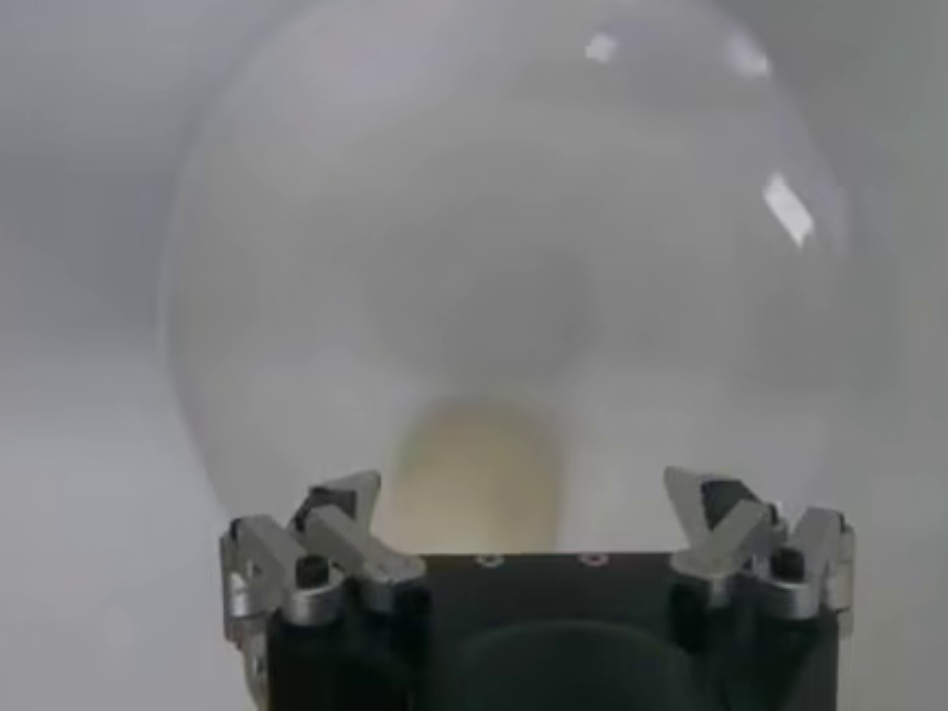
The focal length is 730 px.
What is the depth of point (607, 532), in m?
0.35
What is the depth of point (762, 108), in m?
0.33
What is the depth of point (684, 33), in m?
0.33
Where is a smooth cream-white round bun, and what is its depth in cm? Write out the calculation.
Position in the image: (474, 486)
Endpoints: (392, 476), (559, 476)
Span in the image = 559 - 392 = 167 px
Physical span ≈ 7.8 cm
Depth = focal length × physical span / span in the image = 730 × 7.8 / 167 = 34.1 cm
